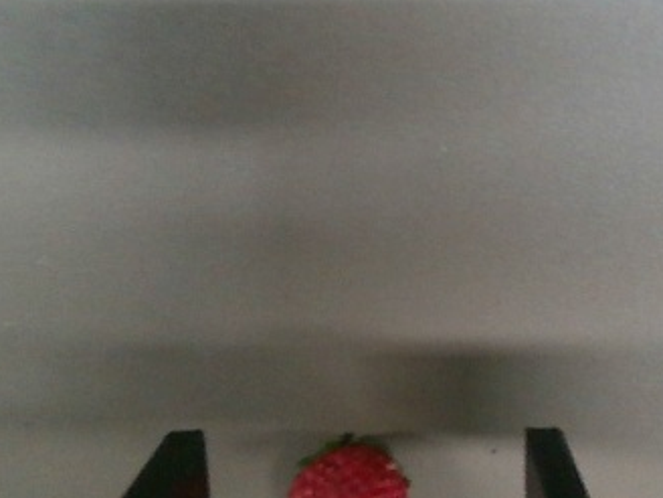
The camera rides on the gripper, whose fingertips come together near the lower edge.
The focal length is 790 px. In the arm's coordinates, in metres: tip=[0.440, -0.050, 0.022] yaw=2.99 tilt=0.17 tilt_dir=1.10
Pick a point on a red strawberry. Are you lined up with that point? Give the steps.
Red strawberry: at (348, 492)
Spot straight below the gripper: (382, 393)
Gap right in the image ≈ -0.007 m
Gap up in the image ≈ -0.019 m
Image right, in the arm's axes = (cos(yaw), sin(yaw)) = (cos(2.99), sin(2.99)) = (-0.989, 0.151)
Image up, in the arm's axes = (-sin(yaw), cos(yaw)) = (-0.151, -0.989)
Move = gap right × image right + gap up × image up = -0.007 × (-0.989, 0.151) + (-0.019) × (-0.151, -0.989) = (0.010, 0.018) m
New position = tip + move = (0.440, -0.050) + (0.010, 0.018) = (0.450, -0.032) m
Distance to move = √(0.010² + 0.018²) = 0.021 m
Lined up (within 0.02 m)? 0.021 ≥ 0.02, so no
